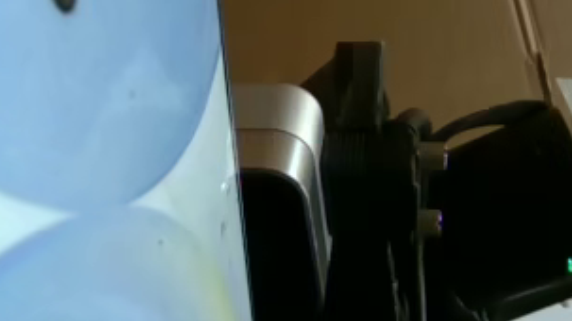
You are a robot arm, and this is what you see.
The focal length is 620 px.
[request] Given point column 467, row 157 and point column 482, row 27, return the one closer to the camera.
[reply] point column 467, row 157
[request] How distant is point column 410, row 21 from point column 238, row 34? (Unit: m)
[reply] 0.247 m
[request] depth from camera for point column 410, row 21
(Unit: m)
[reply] 0.883 m
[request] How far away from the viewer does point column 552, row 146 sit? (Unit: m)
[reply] 0.193 m
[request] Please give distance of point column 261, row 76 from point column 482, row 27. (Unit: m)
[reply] 0.326 m
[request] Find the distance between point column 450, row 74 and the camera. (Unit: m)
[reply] 0.909 m
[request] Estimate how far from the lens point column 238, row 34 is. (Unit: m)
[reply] 0.908 m
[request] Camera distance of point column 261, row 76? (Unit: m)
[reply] 0.933 m
